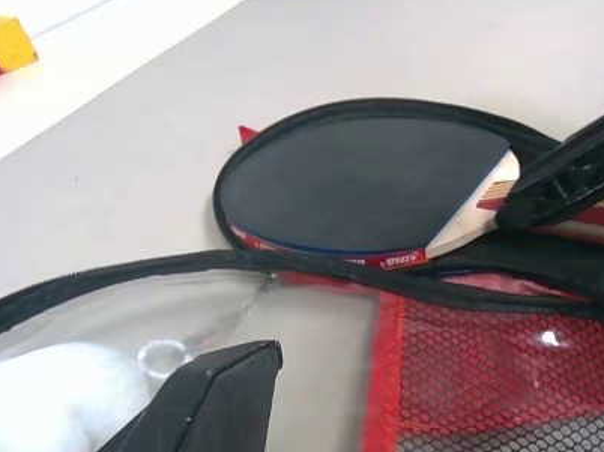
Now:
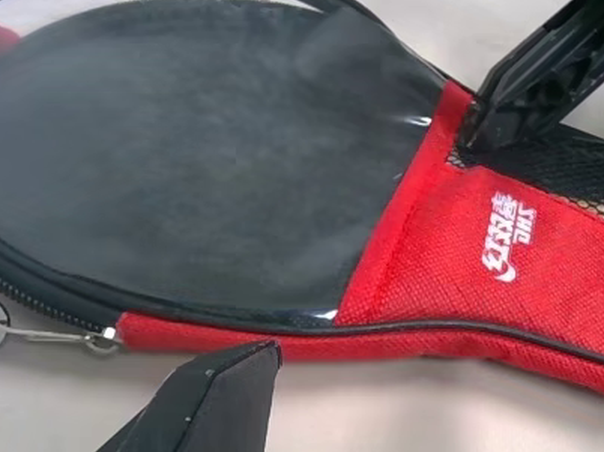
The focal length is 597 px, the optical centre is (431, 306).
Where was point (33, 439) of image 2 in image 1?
out of view
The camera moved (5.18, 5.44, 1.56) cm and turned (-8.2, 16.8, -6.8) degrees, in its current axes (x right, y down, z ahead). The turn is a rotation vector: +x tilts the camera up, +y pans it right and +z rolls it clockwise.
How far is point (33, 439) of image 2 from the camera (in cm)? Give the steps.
Same point in image 1: out of view, so can't triangulate
Estimated depth ≈ 14.2 cm
